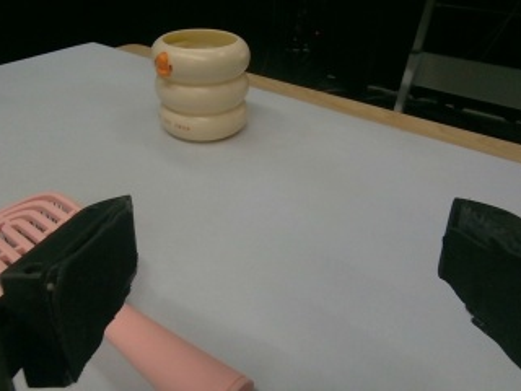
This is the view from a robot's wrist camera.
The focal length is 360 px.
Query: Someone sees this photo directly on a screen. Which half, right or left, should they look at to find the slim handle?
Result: left
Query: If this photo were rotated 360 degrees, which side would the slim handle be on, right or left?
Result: left
